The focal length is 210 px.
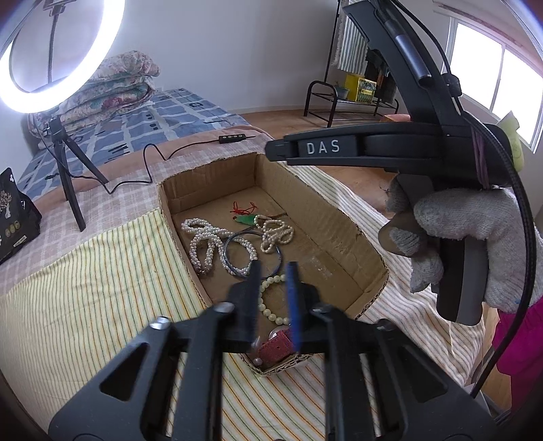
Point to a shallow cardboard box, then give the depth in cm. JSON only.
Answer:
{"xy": [325, 216], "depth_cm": 25.8}

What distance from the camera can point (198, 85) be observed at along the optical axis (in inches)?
51.23

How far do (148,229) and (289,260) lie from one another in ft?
0.67

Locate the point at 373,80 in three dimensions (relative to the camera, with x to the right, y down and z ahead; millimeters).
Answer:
(1133, -1490, 1779)

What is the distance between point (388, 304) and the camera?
22.0cm

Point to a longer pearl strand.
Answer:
(203, 240)

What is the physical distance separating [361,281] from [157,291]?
0.24 meters

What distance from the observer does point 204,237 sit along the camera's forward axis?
0.802 feet

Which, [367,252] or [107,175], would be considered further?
[107,175]

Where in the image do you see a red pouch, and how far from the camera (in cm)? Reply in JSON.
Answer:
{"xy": [276, 347], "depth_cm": 13.4}

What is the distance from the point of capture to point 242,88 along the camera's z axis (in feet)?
5.00

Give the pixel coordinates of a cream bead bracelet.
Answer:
[267, 300]

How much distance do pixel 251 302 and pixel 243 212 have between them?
217mm

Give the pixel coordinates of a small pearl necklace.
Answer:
[273, 232]

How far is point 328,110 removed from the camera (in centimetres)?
201.6

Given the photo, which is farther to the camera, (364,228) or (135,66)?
(135,66)

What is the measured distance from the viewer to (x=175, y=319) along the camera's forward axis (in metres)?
0.18

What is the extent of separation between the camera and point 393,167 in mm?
74

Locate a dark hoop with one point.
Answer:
[280, 262]

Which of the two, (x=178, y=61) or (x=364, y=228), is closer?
(x=364, y=228)

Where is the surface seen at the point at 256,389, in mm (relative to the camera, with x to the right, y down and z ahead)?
(-15, 164, 144)

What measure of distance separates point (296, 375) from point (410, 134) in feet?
0.69

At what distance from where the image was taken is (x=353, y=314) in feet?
0.52
